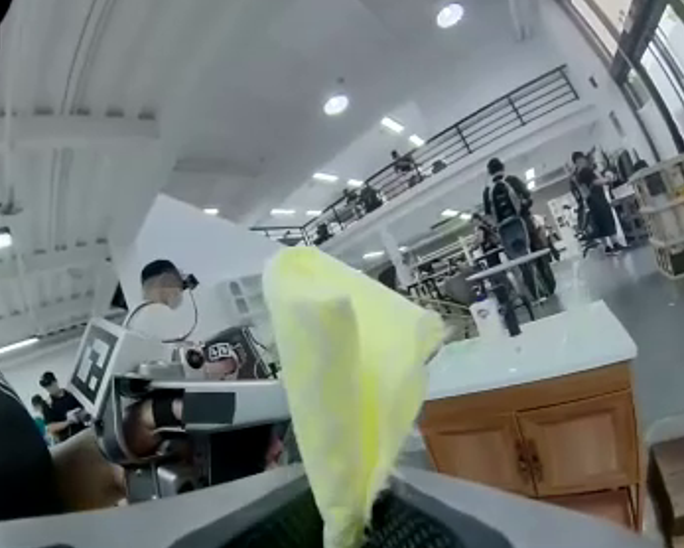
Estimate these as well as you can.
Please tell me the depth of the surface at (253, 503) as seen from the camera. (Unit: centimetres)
The surface at (253, 503) sits about 6.3cm away.
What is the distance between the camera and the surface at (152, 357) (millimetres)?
Roughly 200mm from the viewpoint.
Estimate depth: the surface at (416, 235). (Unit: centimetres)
Roughly 674.3cm from the viewpoint.
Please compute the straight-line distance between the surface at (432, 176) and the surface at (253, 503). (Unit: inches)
roughly 273.4in
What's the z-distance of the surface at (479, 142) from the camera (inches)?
That's 225.7in.
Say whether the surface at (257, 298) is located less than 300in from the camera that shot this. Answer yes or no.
Yes
